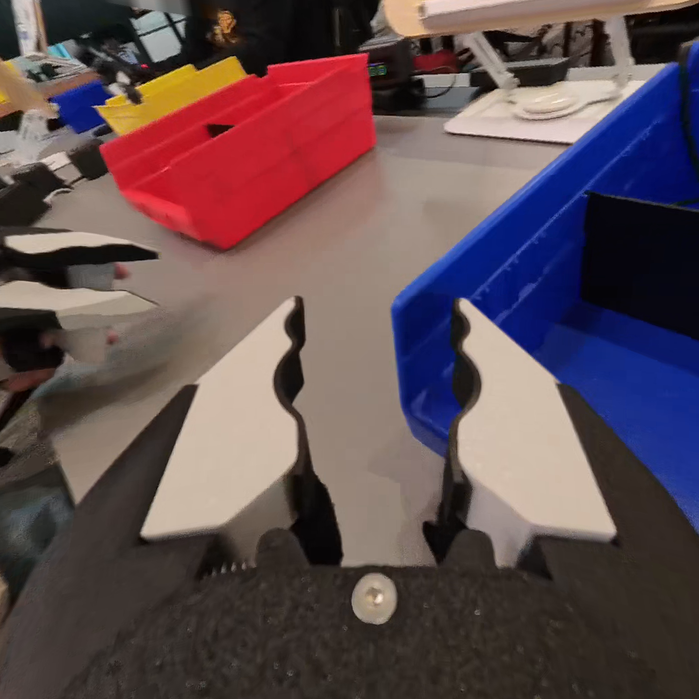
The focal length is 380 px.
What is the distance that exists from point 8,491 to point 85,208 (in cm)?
54.8

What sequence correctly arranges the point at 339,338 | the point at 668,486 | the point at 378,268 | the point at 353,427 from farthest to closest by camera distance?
the point at 378,268 → the point at 339,338 → the point at 353,427 → the point at 668,486

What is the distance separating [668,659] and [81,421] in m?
0.363

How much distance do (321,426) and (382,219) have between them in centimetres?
23.9

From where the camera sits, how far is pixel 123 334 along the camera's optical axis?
379 millimetres

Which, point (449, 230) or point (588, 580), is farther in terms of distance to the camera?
point (449, 230)

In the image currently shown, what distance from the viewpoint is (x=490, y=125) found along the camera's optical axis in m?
0.450

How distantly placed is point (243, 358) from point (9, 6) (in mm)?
4098

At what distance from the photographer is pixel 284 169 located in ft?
1.424

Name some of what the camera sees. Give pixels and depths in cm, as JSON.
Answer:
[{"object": "blue bin", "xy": [491, 278], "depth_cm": 16.8}, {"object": "red bin", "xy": [248, 166], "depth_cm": 40.3}]

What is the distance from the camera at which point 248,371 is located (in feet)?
0.324

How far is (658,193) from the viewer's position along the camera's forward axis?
0.238 meters

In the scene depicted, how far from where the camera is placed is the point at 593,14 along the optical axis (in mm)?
286

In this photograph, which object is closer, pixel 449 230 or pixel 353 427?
pixel 353 427

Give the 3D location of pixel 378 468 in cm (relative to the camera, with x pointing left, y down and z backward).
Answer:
(-1.7, 6.5, -20.9)

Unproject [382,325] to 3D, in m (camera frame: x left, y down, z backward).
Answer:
(-0.026, -0.019, -0.283)

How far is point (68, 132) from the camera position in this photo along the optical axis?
4.780 feet

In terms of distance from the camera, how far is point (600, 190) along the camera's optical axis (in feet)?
0.647
